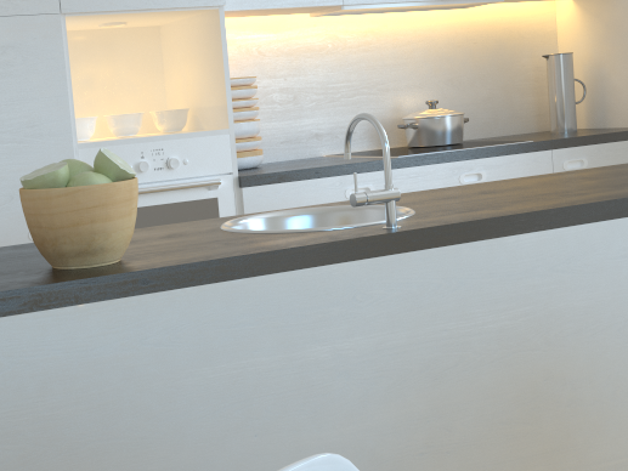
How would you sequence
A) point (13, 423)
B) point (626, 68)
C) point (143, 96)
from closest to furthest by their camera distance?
point (13, 423)
point (143, 96)
point (626, 68)

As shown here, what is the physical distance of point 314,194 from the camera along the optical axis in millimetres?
3942

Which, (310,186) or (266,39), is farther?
(266,39)

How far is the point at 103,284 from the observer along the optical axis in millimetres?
1687

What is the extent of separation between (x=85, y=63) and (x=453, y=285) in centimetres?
245

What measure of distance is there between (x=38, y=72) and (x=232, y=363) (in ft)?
6.26

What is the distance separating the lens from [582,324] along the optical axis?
7.18ft

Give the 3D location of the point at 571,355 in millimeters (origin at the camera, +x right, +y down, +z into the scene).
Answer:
(498, 232, 2178)

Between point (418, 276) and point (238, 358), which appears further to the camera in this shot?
point (418, 276)

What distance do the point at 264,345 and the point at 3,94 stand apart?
1.87 meters

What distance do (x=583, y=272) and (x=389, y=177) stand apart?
1.50 ft

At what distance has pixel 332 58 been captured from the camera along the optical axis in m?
4.62

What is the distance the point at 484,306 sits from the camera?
6.77 feet

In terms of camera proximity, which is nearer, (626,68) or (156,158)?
(156,158)

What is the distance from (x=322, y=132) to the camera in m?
4.62

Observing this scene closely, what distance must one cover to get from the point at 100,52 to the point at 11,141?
840 millimetres

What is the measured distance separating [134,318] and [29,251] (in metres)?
0.46

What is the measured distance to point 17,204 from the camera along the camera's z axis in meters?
3.40

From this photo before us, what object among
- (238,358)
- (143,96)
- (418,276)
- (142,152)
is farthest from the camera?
(143,96)

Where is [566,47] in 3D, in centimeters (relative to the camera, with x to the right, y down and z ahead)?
(117, -88, 517)

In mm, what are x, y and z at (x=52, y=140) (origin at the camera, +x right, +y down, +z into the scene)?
(-852, -311, 3440)

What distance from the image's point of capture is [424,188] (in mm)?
4182

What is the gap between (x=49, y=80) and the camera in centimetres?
342
